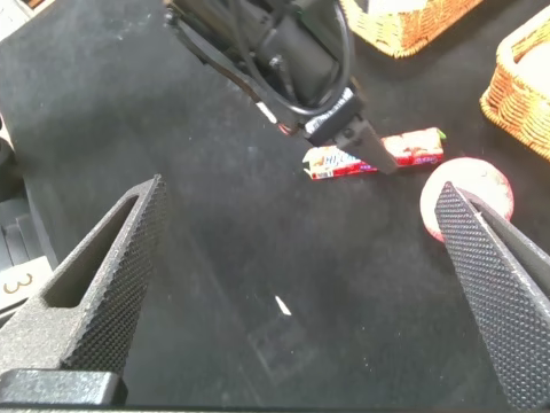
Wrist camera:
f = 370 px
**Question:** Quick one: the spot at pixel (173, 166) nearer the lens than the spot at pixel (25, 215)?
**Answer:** Yes

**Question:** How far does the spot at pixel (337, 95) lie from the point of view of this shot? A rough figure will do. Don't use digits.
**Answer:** Two hundred fifty-eight millimetres

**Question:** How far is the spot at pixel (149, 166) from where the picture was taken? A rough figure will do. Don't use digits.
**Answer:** Four hundred fifty-six millimetres

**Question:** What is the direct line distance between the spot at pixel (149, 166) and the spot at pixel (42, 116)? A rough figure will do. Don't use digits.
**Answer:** Two hundred twenty-nine millimetres

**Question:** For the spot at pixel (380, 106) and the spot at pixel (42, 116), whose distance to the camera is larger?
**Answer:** The spot at pixel (42, 116)

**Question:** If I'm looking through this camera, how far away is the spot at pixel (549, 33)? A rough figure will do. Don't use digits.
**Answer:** Three hundred thirty-six millimetres

